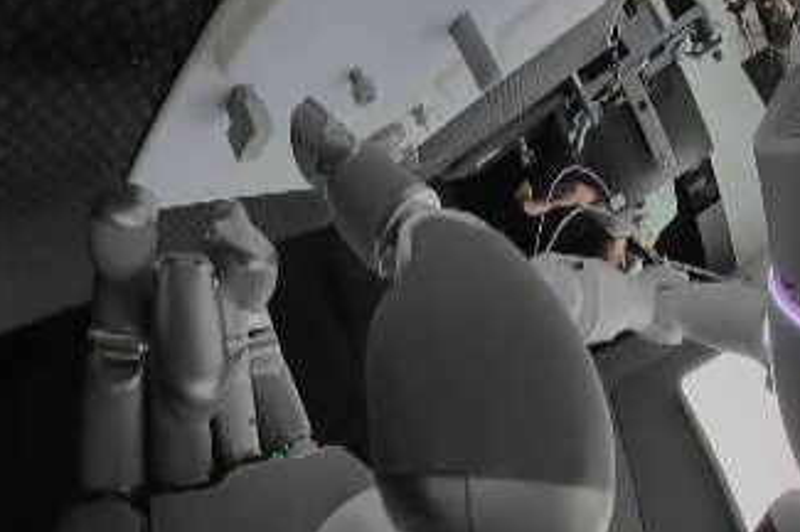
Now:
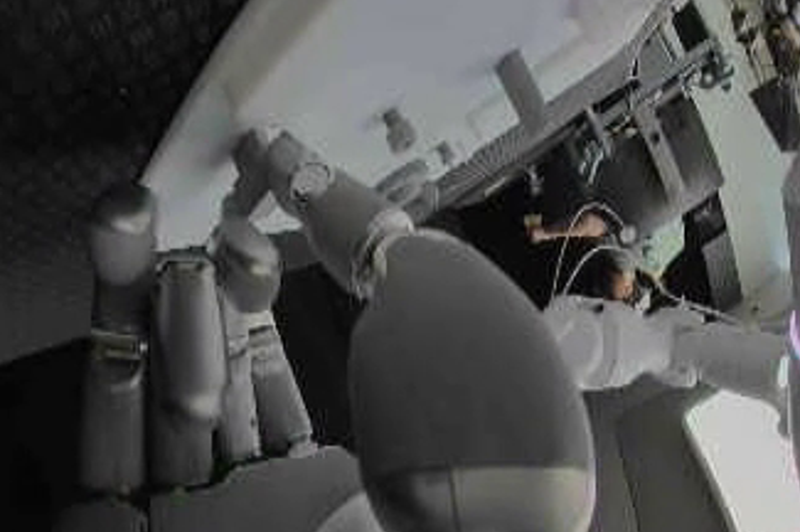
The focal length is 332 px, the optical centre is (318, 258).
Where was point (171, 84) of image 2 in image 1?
[167, 55]
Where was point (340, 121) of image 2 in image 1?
[310, 81]
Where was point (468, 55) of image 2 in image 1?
[424, 18]
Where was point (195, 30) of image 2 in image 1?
[186, 10]
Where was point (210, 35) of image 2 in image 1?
[198, 13]
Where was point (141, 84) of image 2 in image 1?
[143, 56]
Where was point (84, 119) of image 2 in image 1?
[97, 86]
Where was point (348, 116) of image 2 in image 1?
[316, 76]
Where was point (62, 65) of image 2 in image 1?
[82, 41]
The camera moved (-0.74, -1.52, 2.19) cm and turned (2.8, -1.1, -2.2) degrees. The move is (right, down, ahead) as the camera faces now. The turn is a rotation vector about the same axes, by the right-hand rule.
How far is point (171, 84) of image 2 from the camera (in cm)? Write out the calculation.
Match in image 1: (167, 55)
Lens distortion: too large to triangulate
Depth ~ 9.0 cm
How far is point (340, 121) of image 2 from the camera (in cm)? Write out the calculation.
Match in image 1: (310, 81)
Lens distortion: too large to triangulate
Depth ~ 12.6 cm
